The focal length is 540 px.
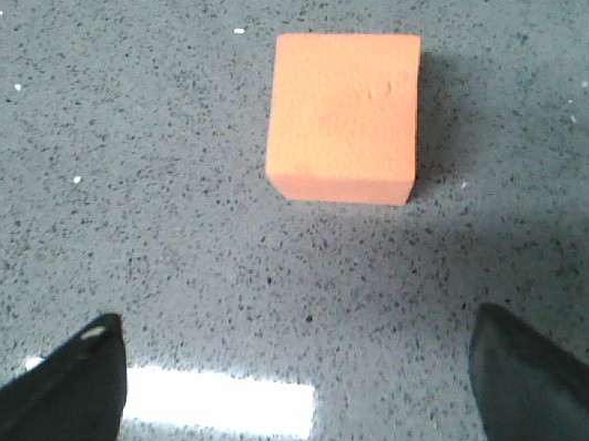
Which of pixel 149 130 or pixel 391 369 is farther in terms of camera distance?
pixel 149 130

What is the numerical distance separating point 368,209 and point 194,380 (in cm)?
12.1

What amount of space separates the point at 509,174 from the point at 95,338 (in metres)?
0.22

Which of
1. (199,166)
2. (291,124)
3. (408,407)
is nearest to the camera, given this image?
(291,124)

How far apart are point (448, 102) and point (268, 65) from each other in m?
0.10

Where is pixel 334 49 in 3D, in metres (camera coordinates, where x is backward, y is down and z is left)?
(-0.221, -0.070, -0.016)

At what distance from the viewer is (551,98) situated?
0.27 metres

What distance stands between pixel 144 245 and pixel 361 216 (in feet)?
0.37

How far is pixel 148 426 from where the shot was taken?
27.4 centimetres

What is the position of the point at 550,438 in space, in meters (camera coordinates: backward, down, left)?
(-0.085, 0.033, -0.039)

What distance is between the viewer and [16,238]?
0.965 ft

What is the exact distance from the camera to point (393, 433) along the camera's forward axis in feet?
0.85

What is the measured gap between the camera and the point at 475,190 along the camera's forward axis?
0.881 feet

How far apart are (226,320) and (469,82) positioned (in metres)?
0.17

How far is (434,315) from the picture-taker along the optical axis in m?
0.26

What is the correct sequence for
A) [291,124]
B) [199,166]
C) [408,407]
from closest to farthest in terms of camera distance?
[291,124]
[408,407]
[199,166]

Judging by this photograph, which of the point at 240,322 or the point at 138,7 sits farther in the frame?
the point at 138,7

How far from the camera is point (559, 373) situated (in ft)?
0.28

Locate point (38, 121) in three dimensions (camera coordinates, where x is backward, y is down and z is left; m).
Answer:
(-0.301, -0.055, 0.141)

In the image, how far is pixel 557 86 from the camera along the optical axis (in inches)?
10.62

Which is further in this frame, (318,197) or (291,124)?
(318,197)

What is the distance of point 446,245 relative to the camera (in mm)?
267

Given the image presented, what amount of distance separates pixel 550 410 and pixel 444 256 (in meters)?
0.19
